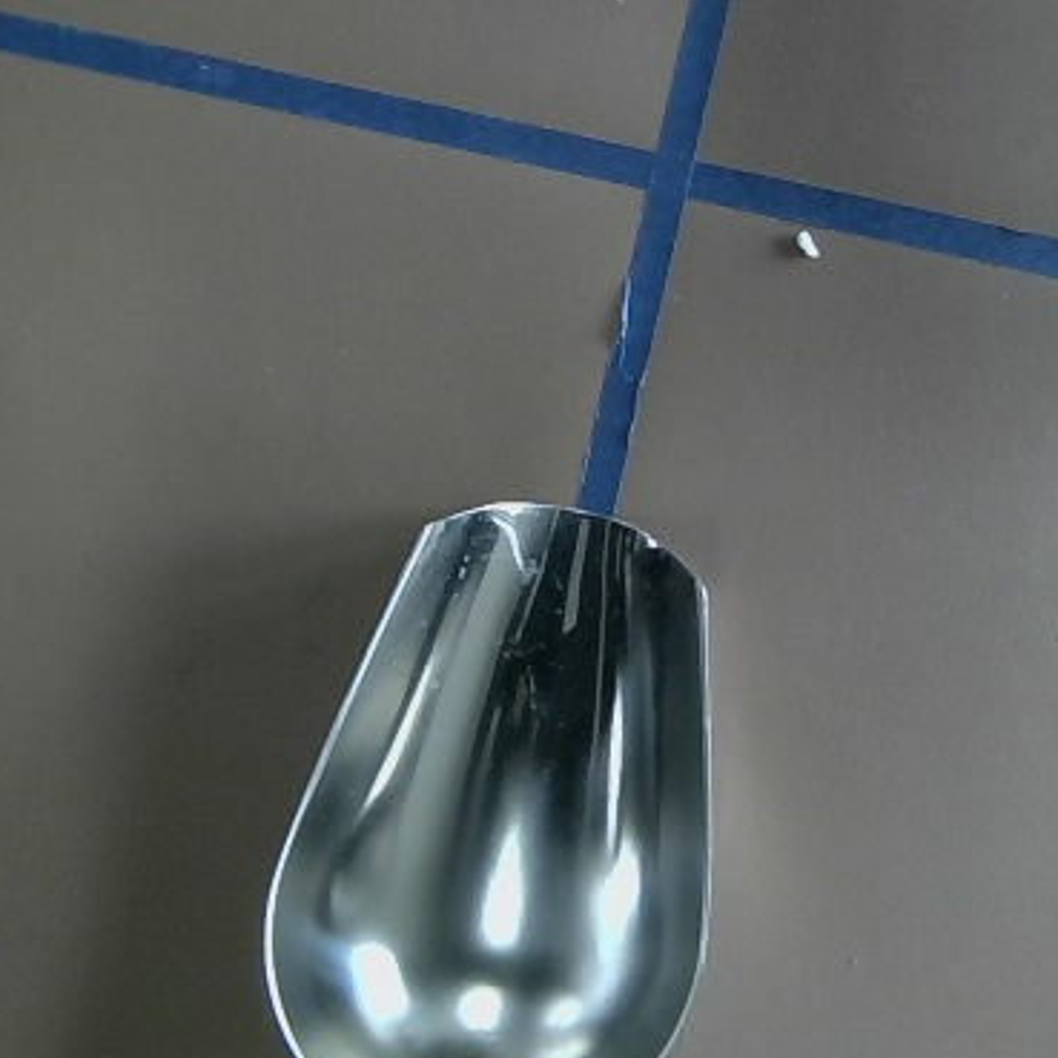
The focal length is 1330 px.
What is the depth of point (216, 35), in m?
0.344
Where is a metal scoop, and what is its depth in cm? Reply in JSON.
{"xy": [488, 896], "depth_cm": 31.2}
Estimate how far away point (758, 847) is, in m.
0.339
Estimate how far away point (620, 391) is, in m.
0.341
